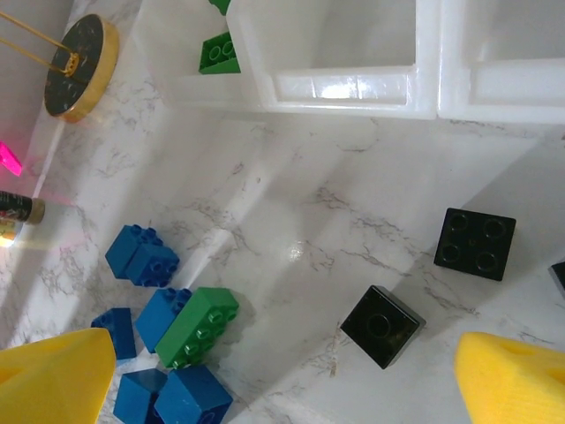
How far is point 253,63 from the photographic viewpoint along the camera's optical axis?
23.2 centimetres

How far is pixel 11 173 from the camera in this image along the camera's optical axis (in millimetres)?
567

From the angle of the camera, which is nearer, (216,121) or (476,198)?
(476,198)

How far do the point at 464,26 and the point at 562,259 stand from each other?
0.12 meters

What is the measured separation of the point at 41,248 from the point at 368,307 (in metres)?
0.46

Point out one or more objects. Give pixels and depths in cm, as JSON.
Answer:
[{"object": "marble-patterned table", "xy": [353, 212], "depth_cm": 23.2}, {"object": "lone green lego", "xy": [197, 327], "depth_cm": 24.7}, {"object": "blue legos", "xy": [141, 256], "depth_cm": 29.4}]

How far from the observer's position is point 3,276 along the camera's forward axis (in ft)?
1.67

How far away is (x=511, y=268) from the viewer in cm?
17.8

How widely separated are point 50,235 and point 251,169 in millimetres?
332

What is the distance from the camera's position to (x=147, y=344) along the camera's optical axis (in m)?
0.27

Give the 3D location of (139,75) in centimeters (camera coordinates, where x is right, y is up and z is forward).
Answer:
(-17.2, 16.8, 41.6)

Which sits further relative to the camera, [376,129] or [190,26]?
[190,26]

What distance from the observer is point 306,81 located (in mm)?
220

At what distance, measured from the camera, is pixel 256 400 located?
0.24 metres

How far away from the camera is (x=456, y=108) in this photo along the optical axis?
0.18 metres

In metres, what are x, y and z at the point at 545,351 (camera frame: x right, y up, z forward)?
(0.059, -0.031, 0.077)

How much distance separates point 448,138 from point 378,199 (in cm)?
5.5

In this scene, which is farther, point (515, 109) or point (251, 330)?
point (251, 330)
